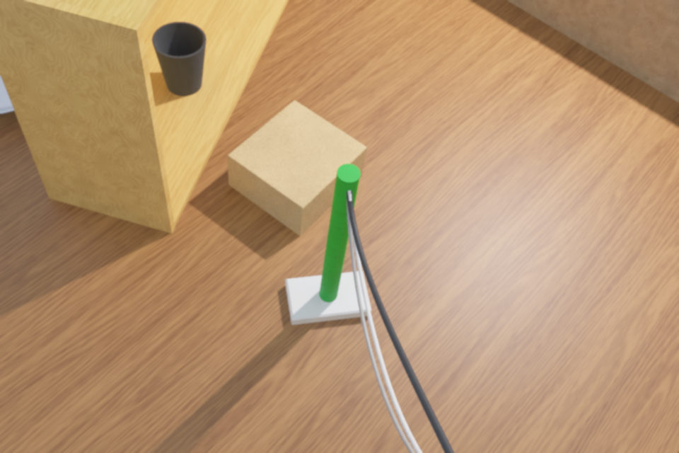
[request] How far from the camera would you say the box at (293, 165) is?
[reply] 0.863 m.
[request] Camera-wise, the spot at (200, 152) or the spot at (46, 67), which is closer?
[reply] The spot at (46, 67).
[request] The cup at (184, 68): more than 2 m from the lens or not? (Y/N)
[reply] N.
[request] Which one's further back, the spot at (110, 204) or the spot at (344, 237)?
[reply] The spot at (110, 204).
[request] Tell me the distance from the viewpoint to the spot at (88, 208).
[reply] 0.868 m.
